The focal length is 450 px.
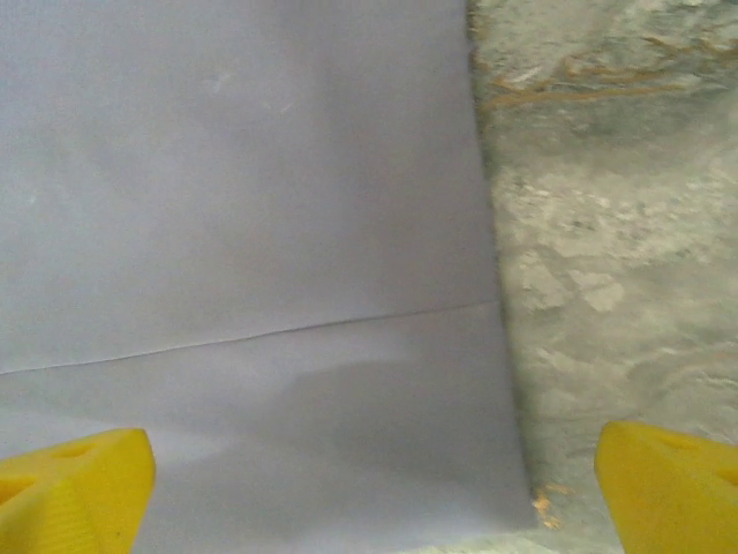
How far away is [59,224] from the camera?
22.7cm

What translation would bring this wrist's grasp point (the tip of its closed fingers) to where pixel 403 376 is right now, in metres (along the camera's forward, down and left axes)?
(0.067, 0.000, -0.010)

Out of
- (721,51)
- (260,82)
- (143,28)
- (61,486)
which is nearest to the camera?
(61,486)

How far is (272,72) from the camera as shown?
188 millimetres

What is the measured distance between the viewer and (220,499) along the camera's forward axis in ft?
0.603

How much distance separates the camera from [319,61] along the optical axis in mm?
181

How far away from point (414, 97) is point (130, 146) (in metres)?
0.139

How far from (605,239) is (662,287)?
2.2cm

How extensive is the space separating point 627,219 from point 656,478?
0.087 metres

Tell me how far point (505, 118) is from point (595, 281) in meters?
0.062

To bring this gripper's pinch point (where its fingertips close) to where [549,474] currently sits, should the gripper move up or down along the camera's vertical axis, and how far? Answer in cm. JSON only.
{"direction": "down", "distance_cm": 2.7}

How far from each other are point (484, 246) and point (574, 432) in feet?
0.215

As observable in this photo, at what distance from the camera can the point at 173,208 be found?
20.2cm

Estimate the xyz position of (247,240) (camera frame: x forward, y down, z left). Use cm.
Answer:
(18.7, -1.5, 5.1)

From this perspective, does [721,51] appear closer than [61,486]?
No

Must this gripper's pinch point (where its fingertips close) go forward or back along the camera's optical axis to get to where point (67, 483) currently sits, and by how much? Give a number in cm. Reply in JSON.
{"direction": "back", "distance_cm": 2.3}

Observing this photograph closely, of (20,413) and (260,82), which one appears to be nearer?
(260,82)

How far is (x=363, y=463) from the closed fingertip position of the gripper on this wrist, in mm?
77

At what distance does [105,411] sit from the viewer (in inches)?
8.22

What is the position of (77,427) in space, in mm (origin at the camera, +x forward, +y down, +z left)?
(214, 72, 141)

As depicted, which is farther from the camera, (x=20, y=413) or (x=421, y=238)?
(x=20, y=413)

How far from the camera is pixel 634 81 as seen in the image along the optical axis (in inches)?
5.55

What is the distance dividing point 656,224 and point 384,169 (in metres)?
0.091

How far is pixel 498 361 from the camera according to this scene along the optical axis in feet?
0.491

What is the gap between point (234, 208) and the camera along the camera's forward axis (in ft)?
0.624

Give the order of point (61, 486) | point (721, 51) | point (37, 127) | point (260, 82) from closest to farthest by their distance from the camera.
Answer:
point (61, 486)
point (721, 51)
point (260, 82)
point (37, 127)

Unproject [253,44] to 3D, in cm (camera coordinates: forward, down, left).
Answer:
(19.2, -10.0, 5.1)
